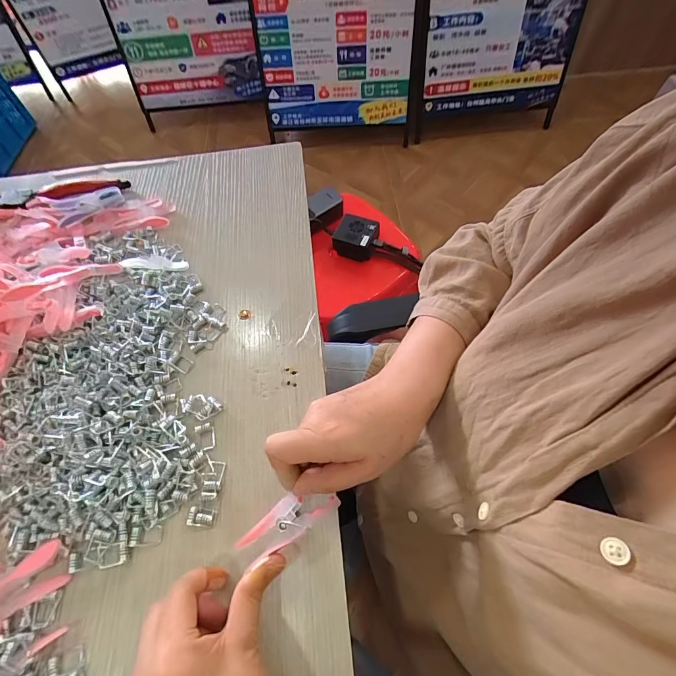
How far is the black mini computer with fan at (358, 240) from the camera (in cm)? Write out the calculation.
Opposite edges: (362, 217), (347, 258)
True size ≈ 9.0 cm
Size in pixels = √((362 - 347)² + (258 - 217)²) = 44 px
Focal length ≈ 370 px
Distance = focal length × true size / size in pixels = 370 × 9.0 / 44 = 75.7 cm
